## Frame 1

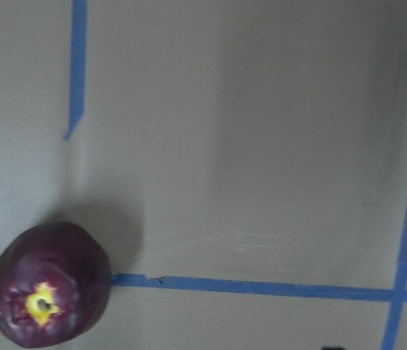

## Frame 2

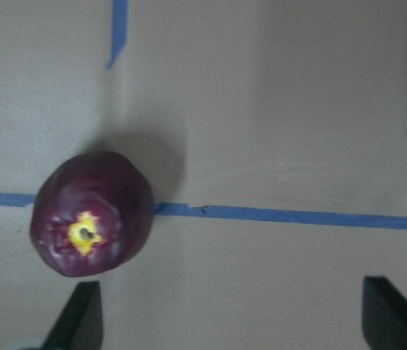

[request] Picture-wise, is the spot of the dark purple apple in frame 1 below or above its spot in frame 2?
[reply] Below.
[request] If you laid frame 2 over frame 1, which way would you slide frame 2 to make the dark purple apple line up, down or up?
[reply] Down.
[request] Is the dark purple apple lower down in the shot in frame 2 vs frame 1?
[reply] No.
